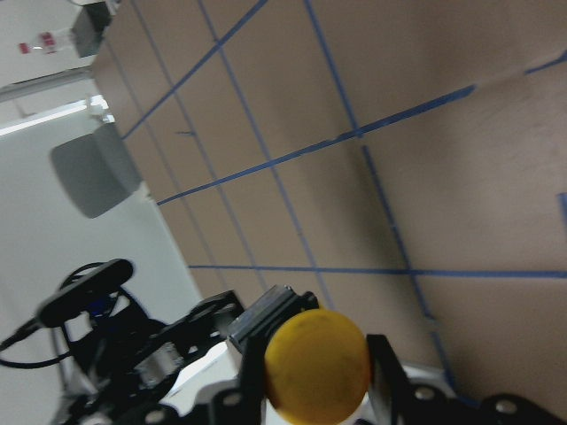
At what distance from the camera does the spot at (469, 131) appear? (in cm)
44.6

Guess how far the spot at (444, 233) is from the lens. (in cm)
49.3

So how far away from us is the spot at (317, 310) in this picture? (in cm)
15.8

